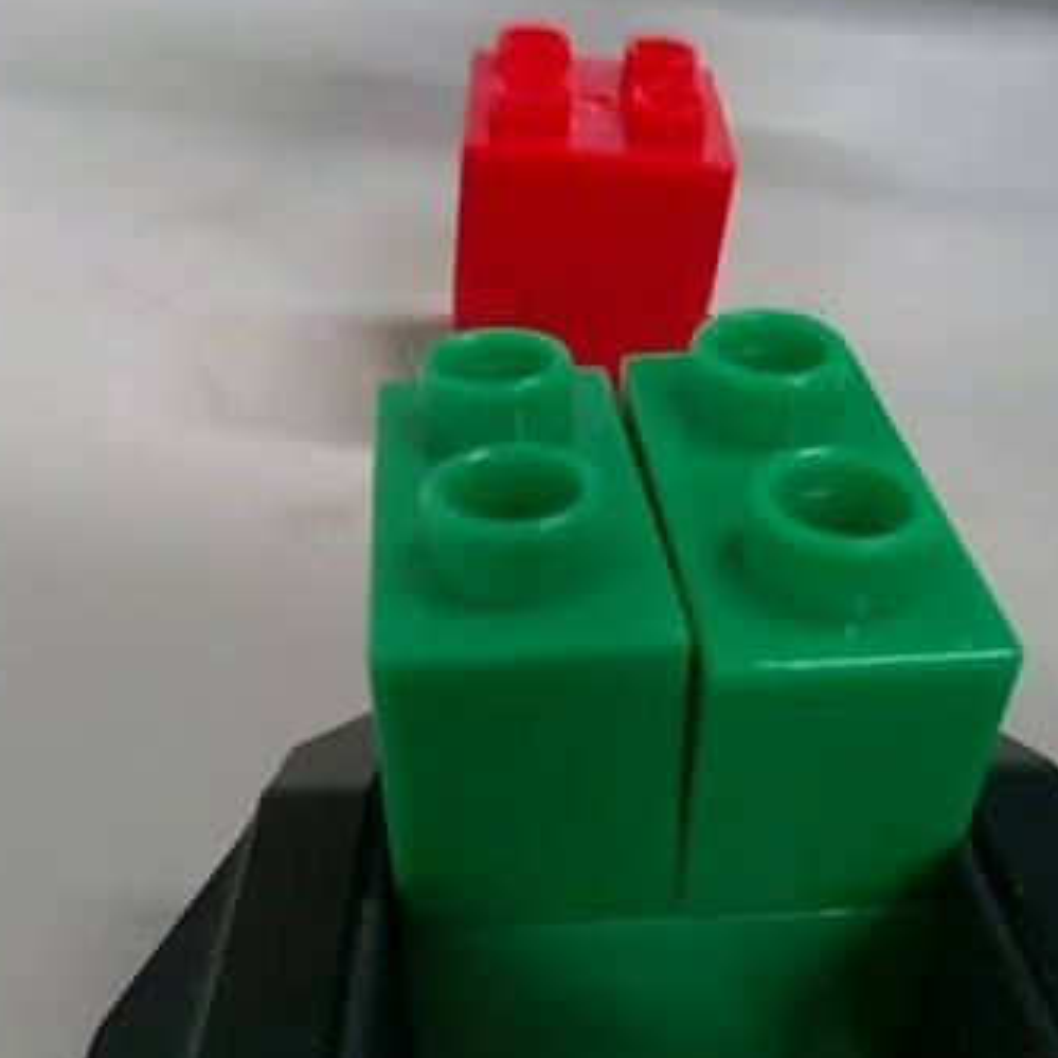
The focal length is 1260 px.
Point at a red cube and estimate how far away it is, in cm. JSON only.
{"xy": [595, 176], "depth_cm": 14.8}
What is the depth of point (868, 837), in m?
0.071
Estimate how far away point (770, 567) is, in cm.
6.8
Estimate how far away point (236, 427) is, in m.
0.173
